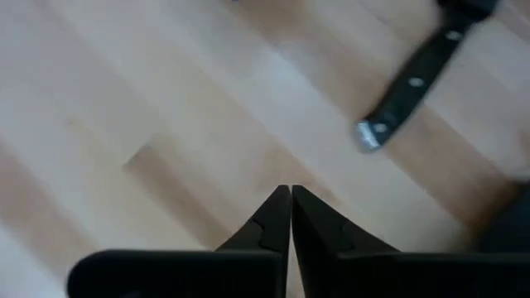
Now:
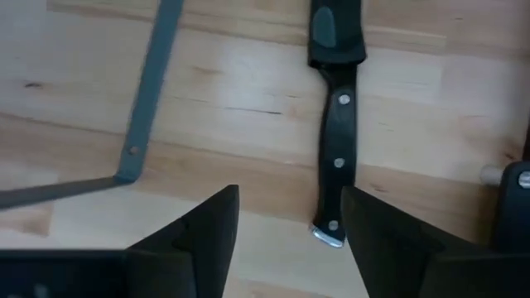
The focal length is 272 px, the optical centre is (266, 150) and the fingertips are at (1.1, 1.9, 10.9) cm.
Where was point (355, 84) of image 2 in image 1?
[464, 36]
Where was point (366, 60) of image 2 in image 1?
[483, 22]
